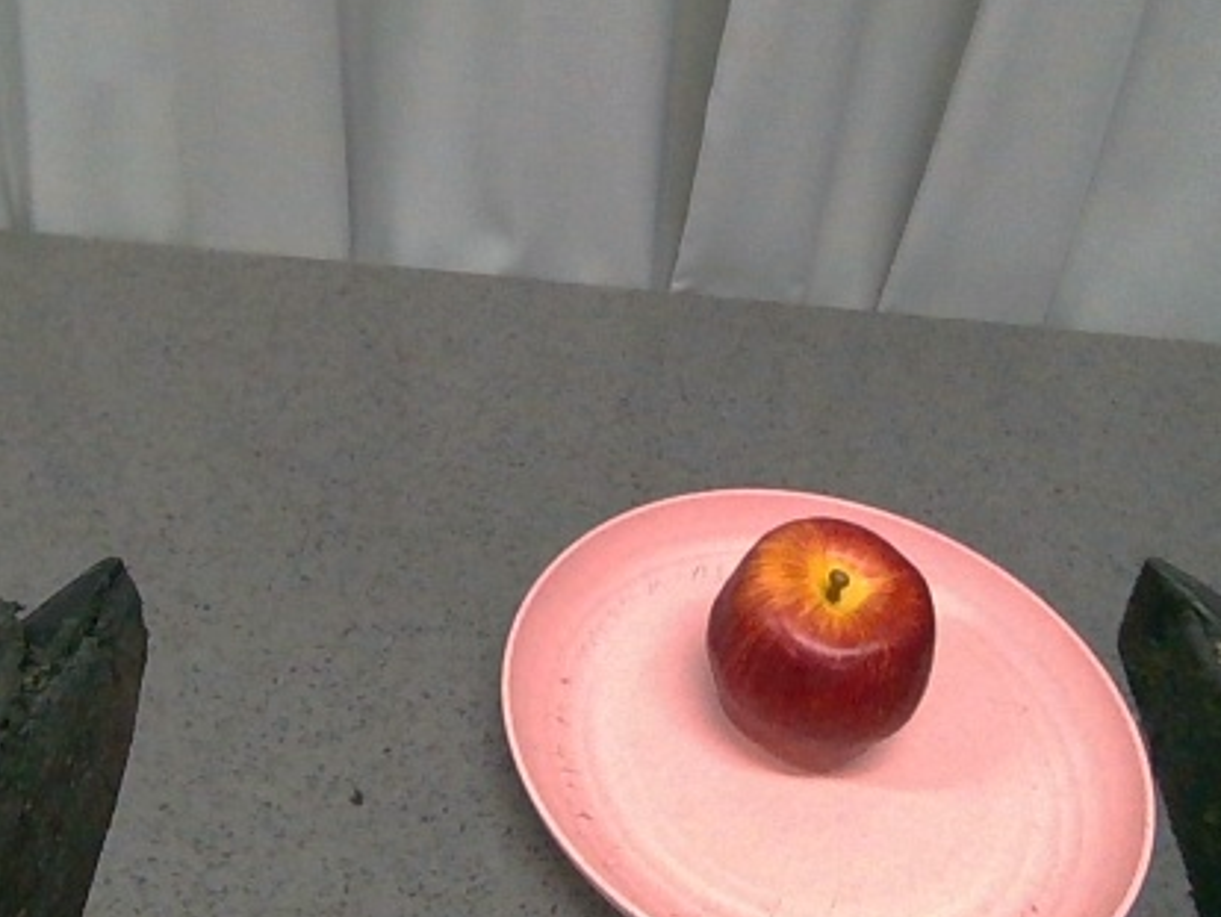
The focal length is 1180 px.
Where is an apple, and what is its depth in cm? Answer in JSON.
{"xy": [818, 632], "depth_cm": 39.2}
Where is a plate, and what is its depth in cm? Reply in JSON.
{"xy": [942, 874], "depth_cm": 39.4}
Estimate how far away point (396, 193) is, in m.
0.734
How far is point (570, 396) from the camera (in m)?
0.629
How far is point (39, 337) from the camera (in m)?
0.657
